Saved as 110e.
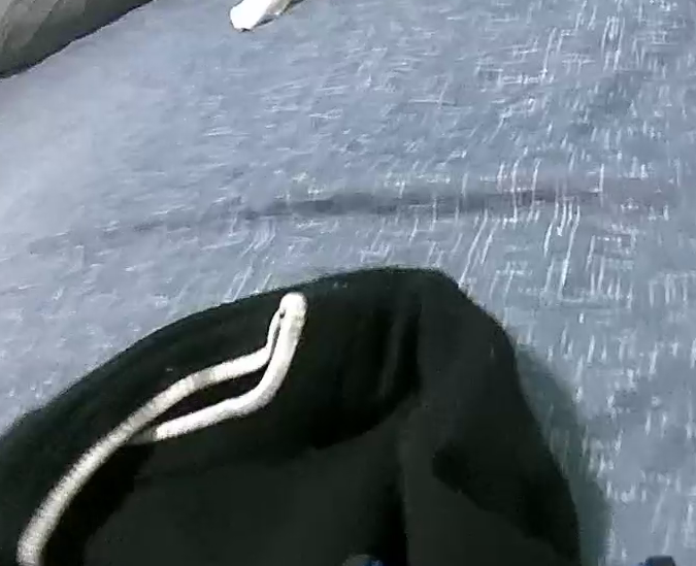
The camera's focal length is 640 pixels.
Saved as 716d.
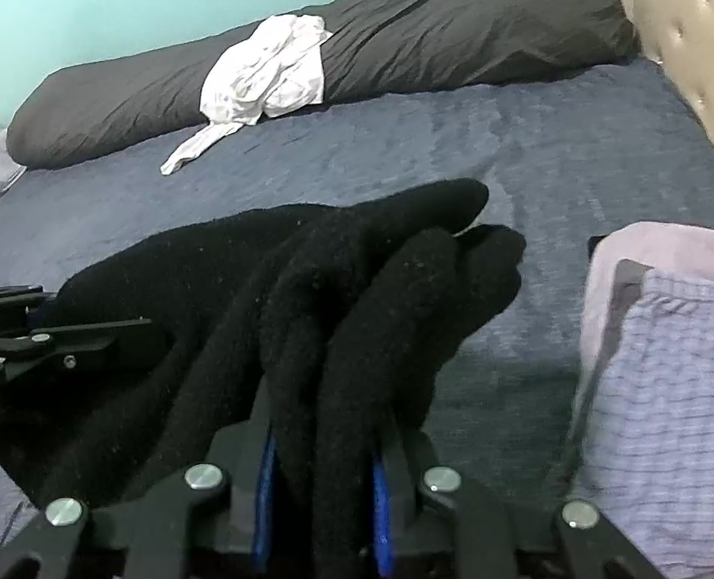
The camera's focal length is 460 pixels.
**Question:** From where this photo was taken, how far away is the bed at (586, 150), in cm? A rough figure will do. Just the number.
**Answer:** 70

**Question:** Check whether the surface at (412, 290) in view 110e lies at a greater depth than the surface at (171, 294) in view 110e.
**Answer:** no

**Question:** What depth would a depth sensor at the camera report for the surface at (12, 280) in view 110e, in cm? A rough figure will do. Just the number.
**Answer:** 40

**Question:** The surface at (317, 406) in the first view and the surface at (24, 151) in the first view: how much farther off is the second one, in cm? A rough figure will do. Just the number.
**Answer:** 39

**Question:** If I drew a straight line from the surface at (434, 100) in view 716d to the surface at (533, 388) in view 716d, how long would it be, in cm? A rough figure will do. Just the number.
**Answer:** 69

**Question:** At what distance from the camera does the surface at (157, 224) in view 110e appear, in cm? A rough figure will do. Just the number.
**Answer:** 35

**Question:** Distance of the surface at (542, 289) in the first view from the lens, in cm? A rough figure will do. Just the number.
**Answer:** 21

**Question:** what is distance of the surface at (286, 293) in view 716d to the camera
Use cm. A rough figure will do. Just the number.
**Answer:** 11

